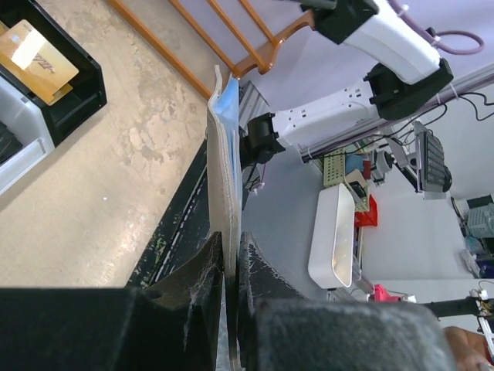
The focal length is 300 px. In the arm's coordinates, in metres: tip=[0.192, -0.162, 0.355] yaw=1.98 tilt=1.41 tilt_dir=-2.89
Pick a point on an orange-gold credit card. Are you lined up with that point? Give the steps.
Orange-gold credit card: pixel (28, 54)
Where the gripper would land, going straight down: (35, 307)
Gap right in the picture: about -0.116 m
Gap up in the picture: about 0.304 m
Picture right, in the arm's axes = (cos(yaw), sin(yaw)) = (cos(1.98), sin(1.98)) = (-0.398, 0.917)
Picture up, in the arm's axes = (-sin(yaw), cos(yaw)) = (-0.917, -0.398)
Move = gap right * picture right + gap up * picture up = -0.116 * (-0.398, 0.917) + 0.304 * (-0.917, -0.398) = (-0.233, -0.227) m
Target = tip + move = (0.192, -0.162) + (-0.233, -0.227) = (-0.041, -0.389) m
Distance to move = sqrt((-0.233)^2 + (-0.227)^2) = 0.325 m
Lined up (within 0.02 m)? 0.325 >= 0.02, so no
